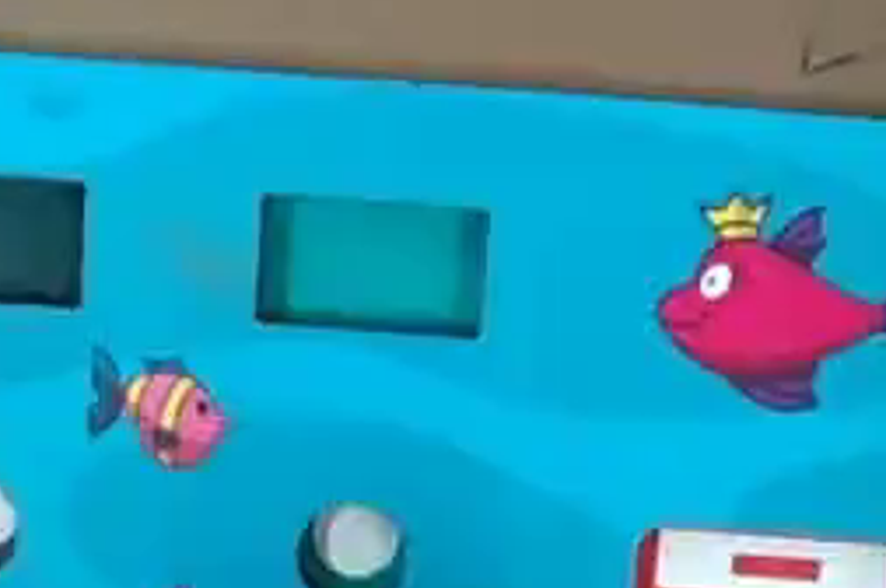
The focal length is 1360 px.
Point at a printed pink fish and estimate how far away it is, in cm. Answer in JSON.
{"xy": [176, 411], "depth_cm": 15.6}
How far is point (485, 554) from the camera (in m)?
0.16
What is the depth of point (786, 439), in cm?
15.5
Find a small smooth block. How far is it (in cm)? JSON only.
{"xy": [712, 586], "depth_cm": 15.7}
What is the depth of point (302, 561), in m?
0.16
